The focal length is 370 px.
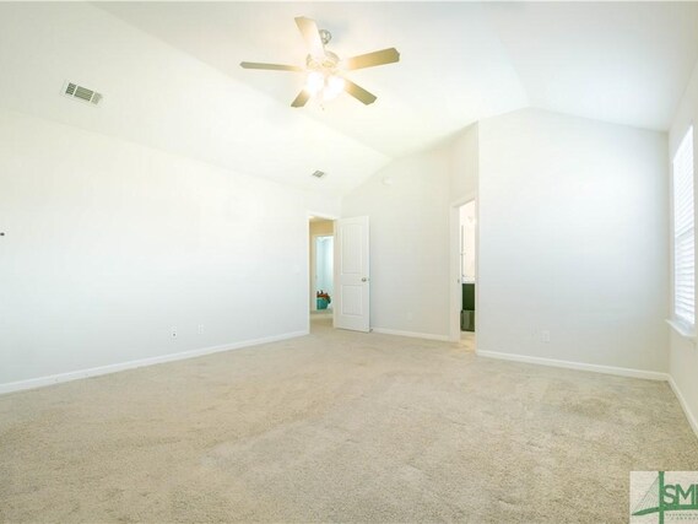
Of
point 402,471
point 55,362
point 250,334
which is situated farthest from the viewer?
point 250,334

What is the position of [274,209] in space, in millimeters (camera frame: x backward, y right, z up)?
(-6013, -1199, 853)

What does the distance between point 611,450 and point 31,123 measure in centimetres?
550

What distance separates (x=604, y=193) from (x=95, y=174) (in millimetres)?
5528

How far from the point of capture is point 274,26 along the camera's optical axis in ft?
9.82

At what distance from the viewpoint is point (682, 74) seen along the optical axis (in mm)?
2539

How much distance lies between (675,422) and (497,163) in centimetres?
321

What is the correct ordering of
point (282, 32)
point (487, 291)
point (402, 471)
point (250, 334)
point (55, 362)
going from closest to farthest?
point (402, 471) < point (282, 32) < point (55, 362) < point (487, 291) < point (250, 334)

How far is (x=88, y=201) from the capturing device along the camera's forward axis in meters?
4.05

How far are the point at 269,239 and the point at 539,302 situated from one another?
397 cm

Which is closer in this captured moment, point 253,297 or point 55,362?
point 55,362

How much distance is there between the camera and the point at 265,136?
4.89 m

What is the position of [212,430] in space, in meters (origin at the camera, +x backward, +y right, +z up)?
(-2.64, -0.95, -1.18)

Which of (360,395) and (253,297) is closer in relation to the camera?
(360,395)

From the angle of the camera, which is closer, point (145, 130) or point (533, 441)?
point (533, 441)

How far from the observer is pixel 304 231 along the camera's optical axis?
647cm

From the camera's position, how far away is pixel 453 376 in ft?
12.7

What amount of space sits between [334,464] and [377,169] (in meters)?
5.41

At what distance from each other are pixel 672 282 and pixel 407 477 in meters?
3.36

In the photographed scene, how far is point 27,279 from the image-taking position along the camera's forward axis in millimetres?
3655

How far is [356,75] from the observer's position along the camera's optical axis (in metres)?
3.75

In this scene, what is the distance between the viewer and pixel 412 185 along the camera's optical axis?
20.5 feet

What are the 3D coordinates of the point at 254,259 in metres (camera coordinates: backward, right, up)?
(-5.72, -1.44, 0.04)
